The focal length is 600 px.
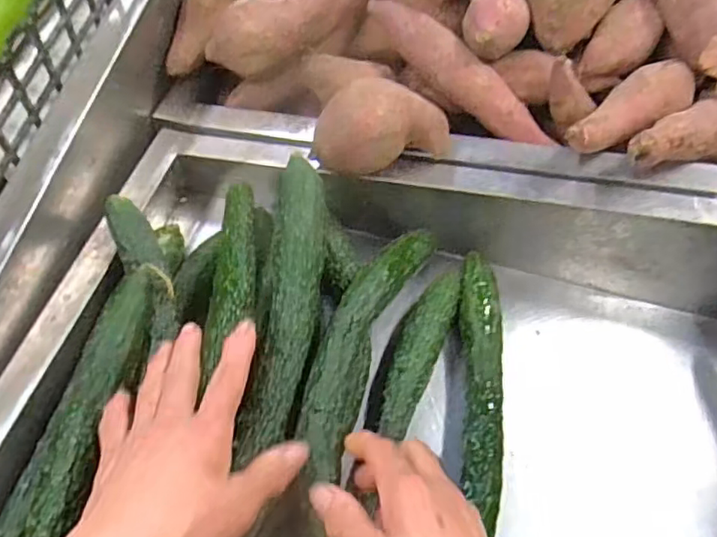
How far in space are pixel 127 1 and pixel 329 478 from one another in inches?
17.30

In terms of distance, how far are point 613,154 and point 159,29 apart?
415 mm

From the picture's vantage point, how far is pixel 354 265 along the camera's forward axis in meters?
0.502

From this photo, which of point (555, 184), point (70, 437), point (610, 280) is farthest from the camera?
point (610, 280)

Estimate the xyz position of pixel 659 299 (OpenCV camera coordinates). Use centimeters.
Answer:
(26.8, 2.8, 53.0)

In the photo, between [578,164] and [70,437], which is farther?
[578,164]

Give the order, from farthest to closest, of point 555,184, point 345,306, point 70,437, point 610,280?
point 610,280 > point 555,184 > point 345,306 > point 70,437

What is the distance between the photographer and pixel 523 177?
1.605 feet

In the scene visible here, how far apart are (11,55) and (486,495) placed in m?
0.437

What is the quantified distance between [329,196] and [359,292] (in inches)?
4.42

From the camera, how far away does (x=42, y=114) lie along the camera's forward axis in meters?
0.459

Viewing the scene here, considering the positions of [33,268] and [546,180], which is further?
[546,180]

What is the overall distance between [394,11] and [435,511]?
0.407 meters

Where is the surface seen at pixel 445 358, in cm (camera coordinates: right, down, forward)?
(7.2, 7.4, 49.2)

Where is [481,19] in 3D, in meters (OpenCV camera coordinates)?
(0.100, -0.202, 0.483)

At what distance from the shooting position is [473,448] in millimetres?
424

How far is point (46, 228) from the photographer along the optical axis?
44.4 cm

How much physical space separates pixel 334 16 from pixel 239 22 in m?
0.085

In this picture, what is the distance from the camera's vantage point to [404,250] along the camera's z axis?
48.6 centimetres

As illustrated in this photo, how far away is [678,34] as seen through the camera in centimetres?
49.1

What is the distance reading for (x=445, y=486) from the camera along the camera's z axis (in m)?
0.319

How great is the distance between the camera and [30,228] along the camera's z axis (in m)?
0.427

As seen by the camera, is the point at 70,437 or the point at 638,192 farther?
the point at 638,192
